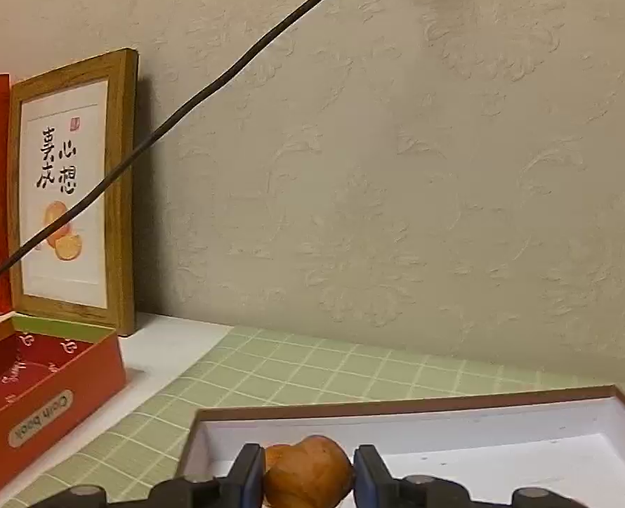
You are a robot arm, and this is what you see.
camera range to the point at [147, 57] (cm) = 60.3
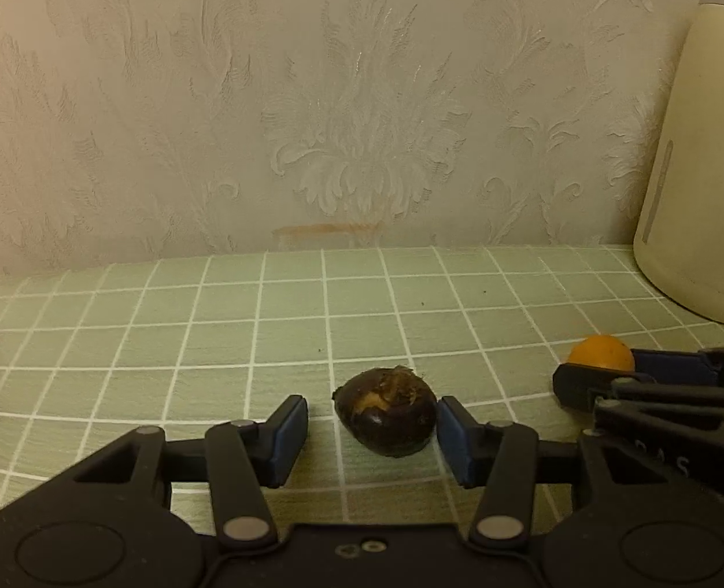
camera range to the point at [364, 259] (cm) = 28.0
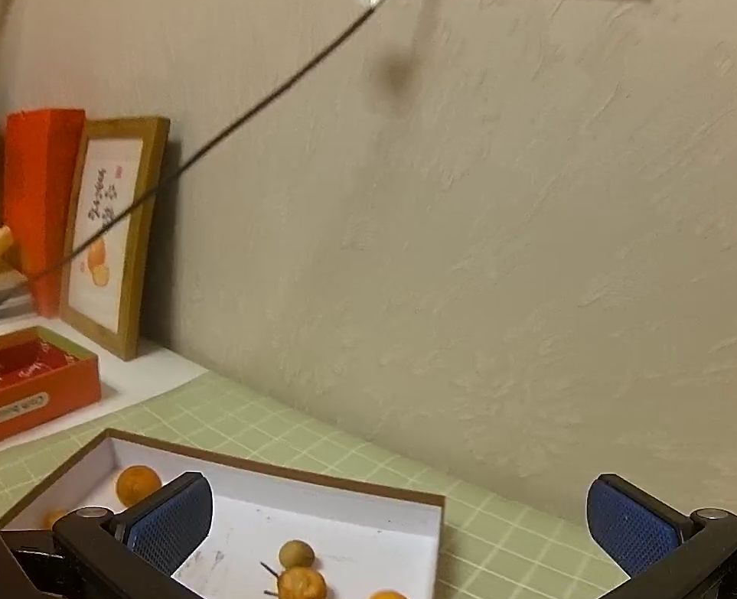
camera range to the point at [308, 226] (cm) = 65.9
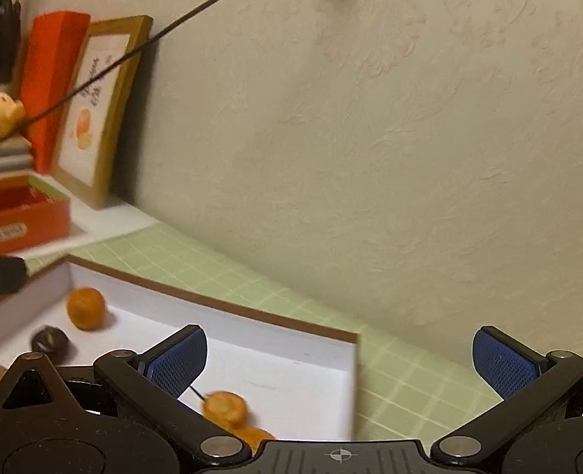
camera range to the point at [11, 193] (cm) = 58.5
